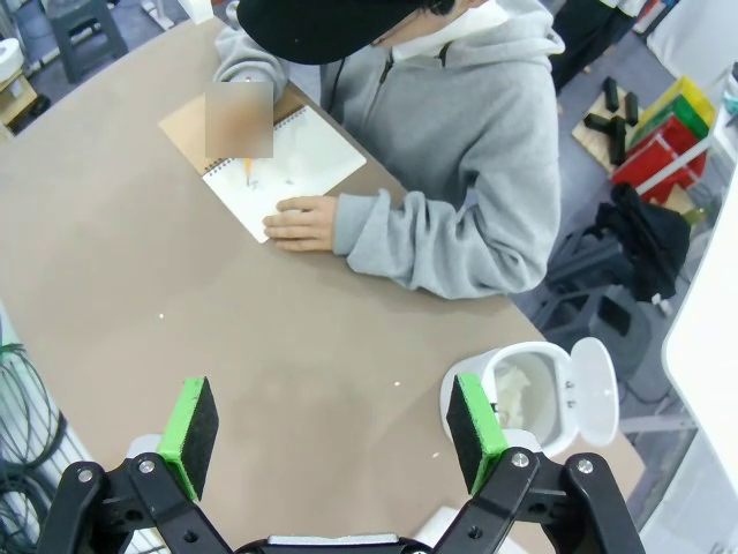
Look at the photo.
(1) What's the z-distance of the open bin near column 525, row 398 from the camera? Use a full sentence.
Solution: The open bin near column 525, row 398 is at a depth of 0.502m.
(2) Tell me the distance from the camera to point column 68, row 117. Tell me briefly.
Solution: Point column 68, row 117 is at a depth of 0.562m.
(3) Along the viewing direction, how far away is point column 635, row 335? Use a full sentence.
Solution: The z-distance from the camera to point column 635, row 335 is 1.211m.
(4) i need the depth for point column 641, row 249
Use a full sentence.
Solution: The distance from the camera to point column 641, row 249 is 1.241m.
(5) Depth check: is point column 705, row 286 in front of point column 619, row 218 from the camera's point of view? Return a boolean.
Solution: True
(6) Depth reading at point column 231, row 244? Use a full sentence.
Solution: The distance from the camera to point column 231, row 244 is 0.555m.
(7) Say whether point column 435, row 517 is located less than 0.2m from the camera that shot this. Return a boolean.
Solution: False
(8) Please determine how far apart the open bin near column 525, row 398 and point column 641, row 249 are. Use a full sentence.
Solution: Going straight from the open bin near column 525, row 398 to point column 641, row 249 covers 1.083m.
